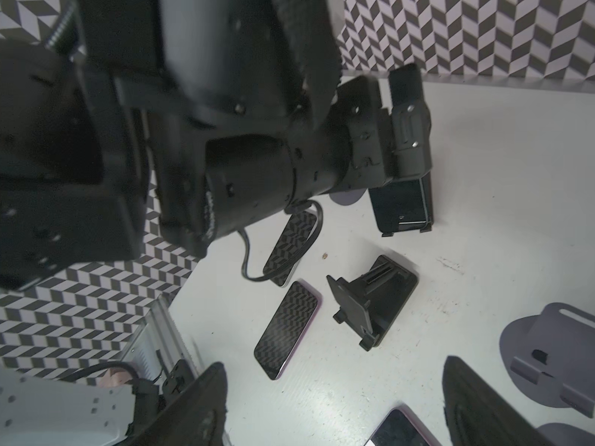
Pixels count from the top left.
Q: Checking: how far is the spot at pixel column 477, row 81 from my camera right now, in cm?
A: 42
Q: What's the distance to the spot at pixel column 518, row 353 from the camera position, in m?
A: 0.20
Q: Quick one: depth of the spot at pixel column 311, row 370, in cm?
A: 38
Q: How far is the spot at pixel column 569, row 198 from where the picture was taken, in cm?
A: 28
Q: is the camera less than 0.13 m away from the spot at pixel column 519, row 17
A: No.
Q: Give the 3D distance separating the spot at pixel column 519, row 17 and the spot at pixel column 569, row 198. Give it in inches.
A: 9
